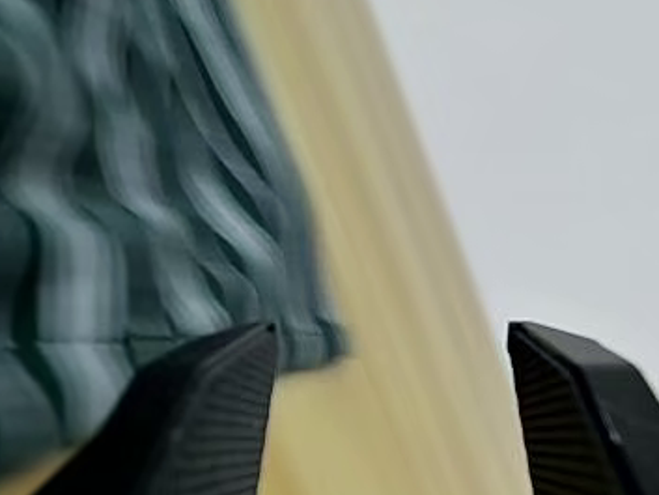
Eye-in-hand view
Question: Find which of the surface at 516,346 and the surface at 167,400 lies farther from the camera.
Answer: The surface at 516,346.

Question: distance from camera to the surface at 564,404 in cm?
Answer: About 7.0 cm.

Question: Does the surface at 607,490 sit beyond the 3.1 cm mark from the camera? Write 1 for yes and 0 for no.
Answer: 1

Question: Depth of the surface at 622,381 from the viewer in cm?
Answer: About 6.8 cm.

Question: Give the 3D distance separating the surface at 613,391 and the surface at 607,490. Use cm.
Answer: About 1.2 cm.

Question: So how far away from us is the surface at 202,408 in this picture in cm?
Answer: About 6.6 cm.

